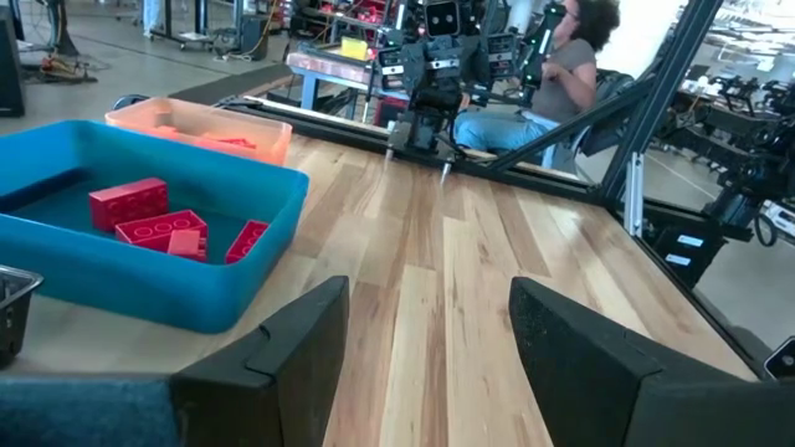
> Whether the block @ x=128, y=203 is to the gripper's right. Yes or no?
No
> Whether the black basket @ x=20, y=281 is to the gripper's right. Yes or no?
No
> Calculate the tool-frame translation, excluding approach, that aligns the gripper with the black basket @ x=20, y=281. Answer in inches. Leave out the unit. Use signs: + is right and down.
-9.0, 2.1
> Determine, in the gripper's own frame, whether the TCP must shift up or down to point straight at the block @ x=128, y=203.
down
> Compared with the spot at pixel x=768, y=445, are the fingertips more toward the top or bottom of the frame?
Top
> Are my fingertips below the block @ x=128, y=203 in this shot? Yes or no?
Yes
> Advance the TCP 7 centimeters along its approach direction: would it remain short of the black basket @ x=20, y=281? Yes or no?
Yes
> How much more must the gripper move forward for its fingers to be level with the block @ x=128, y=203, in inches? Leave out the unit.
10.2
